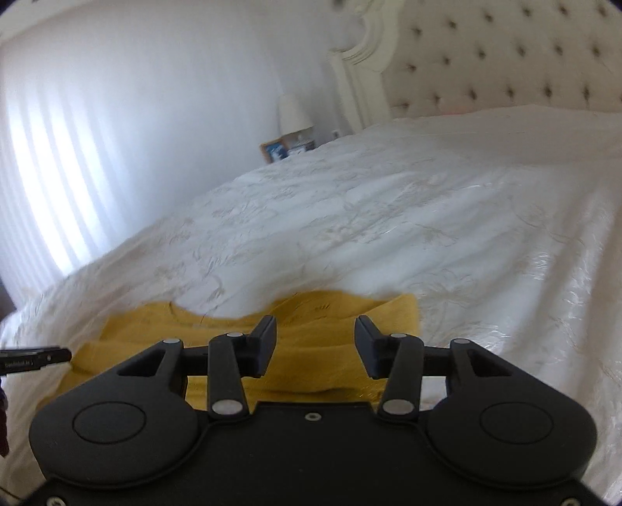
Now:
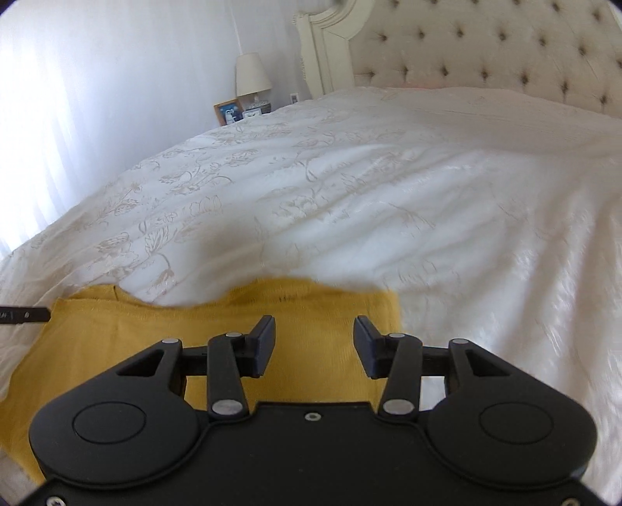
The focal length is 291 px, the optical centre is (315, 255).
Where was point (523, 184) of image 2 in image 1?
[541, 194]
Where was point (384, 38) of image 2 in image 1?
[413, 68]
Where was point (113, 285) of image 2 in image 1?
[169, 302]
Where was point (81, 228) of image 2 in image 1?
[137, 257]
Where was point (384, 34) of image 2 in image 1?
[412, 64]
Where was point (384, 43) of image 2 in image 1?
[413, 73]
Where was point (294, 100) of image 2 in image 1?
[336, 136]
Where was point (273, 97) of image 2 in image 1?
[316, 134]
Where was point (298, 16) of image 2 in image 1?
[331, 53]
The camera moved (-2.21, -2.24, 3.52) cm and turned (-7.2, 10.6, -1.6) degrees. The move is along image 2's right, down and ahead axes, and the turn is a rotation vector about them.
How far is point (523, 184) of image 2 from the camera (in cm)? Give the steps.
Match in image 1: (541, 194)
Lens distortion: too large to triangulate
Depth by eye ≈ 30.2 cm
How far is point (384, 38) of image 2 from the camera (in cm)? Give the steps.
Match in image 1: (413, 68)
Lens distortion: too large to triangulate
Depth by eye ≈ 90.2 cm
